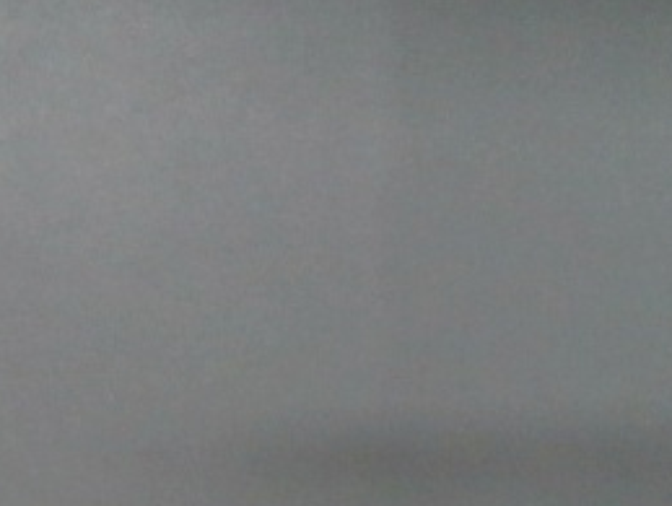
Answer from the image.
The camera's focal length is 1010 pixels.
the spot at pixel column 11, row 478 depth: 55.0cm
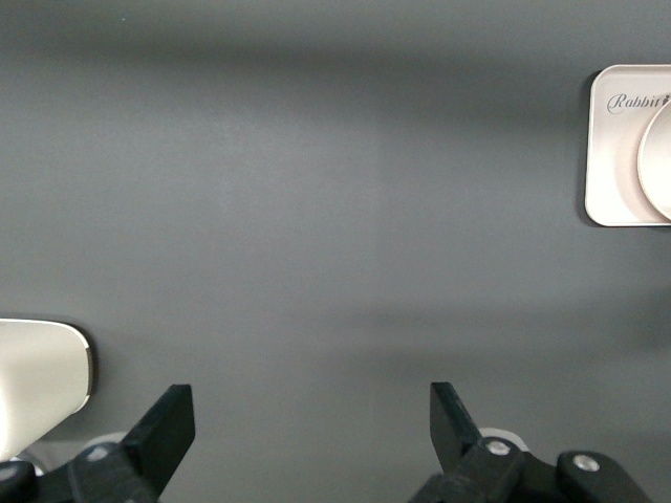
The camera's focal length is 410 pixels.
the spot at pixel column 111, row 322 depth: 58.5cm
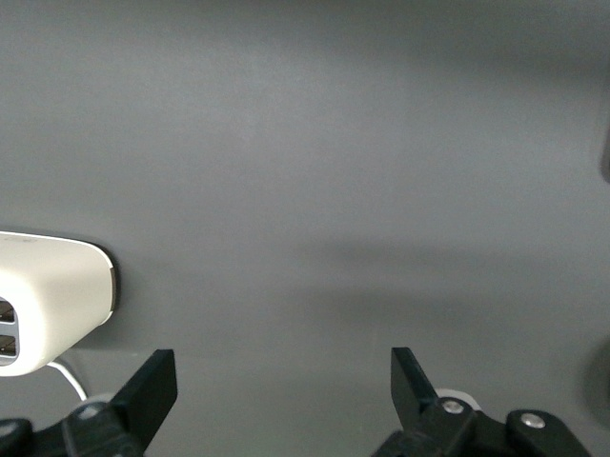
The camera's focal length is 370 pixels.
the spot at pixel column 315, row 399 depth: 60.6cm
